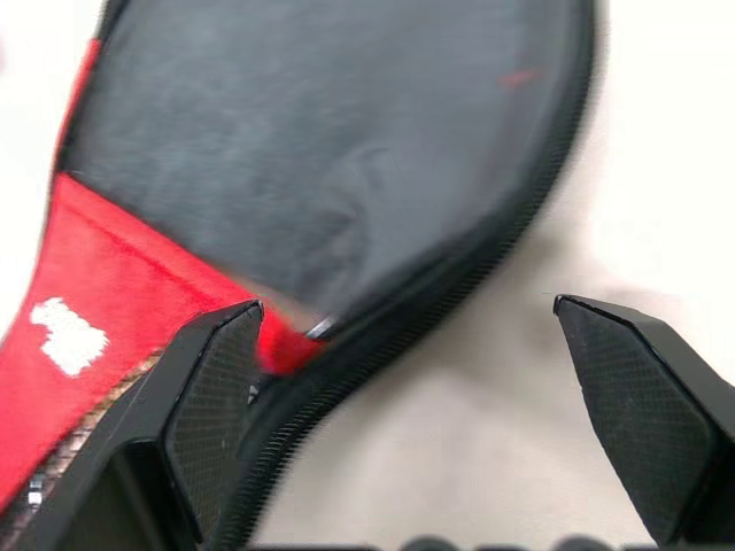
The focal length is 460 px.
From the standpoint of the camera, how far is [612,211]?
11.3cm

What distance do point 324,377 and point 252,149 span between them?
8.6 cm

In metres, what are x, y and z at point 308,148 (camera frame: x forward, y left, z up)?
(0.142, 0.017, 0.040)

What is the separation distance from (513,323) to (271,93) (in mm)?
108

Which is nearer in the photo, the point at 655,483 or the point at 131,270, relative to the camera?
the point at 655,483

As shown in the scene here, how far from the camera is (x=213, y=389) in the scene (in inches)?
2.88

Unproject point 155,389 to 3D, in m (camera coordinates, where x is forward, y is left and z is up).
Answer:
(0.065, 0.030, -0.017)

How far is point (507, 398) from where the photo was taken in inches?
4.40

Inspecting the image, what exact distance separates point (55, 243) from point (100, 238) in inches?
0.91

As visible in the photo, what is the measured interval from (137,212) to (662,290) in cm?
17.0

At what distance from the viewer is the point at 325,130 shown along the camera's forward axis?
0.141 metres

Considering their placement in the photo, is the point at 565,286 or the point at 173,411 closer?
the point at 173,411

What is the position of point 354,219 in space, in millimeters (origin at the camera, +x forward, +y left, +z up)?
(129, 2, 16)

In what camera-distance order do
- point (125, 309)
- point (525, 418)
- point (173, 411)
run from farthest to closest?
point (125, 309) > point (525, 418) > point (173, 411)

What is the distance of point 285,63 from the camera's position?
0.499ft

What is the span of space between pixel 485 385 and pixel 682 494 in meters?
0.052

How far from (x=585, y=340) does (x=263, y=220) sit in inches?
3.86

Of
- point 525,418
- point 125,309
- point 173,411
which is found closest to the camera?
point 173,411

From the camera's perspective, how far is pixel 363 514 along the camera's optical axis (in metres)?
0.116

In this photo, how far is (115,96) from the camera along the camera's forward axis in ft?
0.617

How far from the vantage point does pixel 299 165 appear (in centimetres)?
14.2

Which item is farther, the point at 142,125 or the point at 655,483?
the point at 142,125

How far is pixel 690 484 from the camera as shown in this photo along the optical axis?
0.204 ft
